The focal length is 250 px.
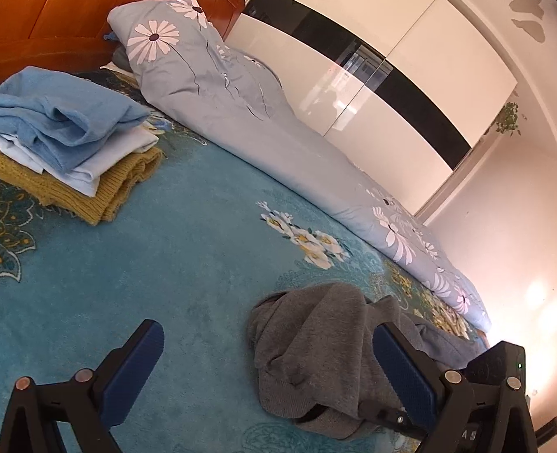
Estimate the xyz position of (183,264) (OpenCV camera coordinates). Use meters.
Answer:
(-0.110, 0.043, 0.278)

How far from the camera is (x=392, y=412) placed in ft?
0.487

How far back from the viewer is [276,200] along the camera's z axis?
56.6 cm

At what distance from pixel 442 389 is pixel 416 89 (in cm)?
206.1

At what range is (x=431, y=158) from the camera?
5.670 ft

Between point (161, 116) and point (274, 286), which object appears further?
point (161, 116)

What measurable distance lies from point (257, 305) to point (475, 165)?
3908 mm

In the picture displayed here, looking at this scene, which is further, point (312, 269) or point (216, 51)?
point (216, 51)

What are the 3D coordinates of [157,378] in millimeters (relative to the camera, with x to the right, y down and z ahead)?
(-99, 123, 163)

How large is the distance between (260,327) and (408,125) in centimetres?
194.7

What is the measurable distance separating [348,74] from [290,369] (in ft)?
6.182

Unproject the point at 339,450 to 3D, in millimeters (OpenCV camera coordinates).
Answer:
(71, 240, 189)

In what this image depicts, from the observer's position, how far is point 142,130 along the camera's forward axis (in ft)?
1.030

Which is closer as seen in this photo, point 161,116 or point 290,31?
point 161,116

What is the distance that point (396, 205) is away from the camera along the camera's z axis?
1477 millimetres

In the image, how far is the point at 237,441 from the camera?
0.155 meters

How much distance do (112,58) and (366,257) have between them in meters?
0.971

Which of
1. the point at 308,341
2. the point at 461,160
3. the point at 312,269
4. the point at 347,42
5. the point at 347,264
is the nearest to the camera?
the point at 308,341

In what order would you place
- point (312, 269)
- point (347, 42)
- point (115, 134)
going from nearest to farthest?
point (115, 134) < point (312, 269) < point (347, 42)

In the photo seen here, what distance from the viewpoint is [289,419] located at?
0.197 metres

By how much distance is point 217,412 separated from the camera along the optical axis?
0.553ft

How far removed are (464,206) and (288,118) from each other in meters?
2.850

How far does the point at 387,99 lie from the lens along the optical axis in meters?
1.585
